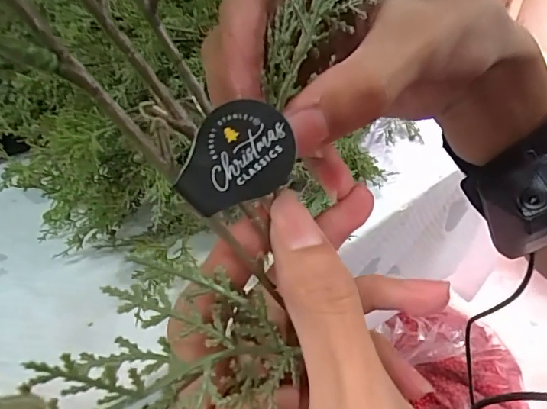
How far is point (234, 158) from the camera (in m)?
0.115
